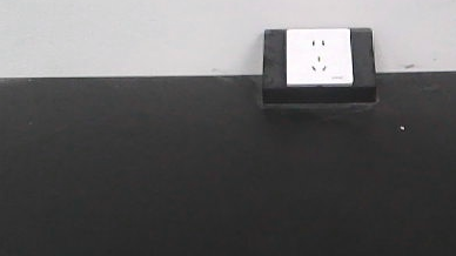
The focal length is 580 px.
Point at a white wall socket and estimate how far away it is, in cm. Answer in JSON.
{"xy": [319, 53], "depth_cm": 75.4}
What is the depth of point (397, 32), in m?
0.79
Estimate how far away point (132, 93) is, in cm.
77.7
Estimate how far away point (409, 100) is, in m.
0.75
